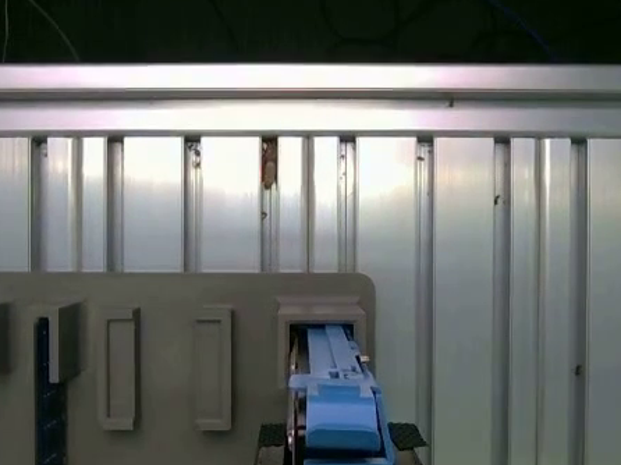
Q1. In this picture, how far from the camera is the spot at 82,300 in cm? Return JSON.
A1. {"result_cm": 27.1}

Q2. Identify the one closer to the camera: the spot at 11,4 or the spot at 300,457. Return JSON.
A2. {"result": "spot at 300,457"}

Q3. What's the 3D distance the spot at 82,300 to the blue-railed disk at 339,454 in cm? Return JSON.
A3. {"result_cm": 18.8}

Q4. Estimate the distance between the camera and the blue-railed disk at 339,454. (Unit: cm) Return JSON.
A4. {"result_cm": 12.6}

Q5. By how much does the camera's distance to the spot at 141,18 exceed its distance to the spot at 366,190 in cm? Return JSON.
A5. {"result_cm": 78.7}

